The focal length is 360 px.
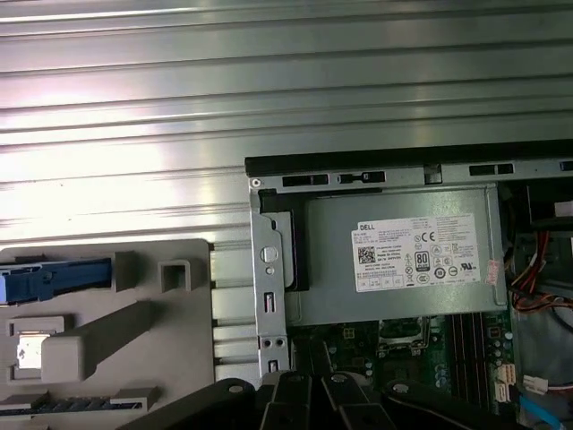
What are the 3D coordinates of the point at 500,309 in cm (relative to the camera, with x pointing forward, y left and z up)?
(21.6, -13.2, -5.5)

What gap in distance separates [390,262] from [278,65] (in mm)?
266

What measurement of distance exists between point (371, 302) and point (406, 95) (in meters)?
0.265

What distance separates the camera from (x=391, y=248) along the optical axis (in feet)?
0.709

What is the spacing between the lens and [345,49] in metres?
0.386

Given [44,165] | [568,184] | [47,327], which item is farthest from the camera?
[44,165]

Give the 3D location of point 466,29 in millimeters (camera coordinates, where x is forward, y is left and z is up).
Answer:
(390, -201, 212)

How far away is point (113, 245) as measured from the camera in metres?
0.370

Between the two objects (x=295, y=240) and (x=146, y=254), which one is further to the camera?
(x=146, y=254)

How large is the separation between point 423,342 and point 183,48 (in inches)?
15.59

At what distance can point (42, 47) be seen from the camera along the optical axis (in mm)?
381

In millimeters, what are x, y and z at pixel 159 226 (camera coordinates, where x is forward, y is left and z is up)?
(374, 134, -7)

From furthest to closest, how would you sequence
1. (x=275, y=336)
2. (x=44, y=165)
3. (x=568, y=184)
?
(x=44, y=165) → (x=568, y=184) → (x=275, y=336)

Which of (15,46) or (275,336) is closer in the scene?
(275,336)

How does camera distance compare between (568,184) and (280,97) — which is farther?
(280,97)

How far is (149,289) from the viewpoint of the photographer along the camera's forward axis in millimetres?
365

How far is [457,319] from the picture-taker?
350 mm

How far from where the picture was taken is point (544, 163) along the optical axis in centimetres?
21.0

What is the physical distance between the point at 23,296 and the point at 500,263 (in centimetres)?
29.5

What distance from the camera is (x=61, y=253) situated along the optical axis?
36.7 centimetres

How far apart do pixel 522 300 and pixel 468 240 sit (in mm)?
176

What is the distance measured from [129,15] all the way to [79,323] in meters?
0.334

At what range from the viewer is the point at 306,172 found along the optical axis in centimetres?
20.8
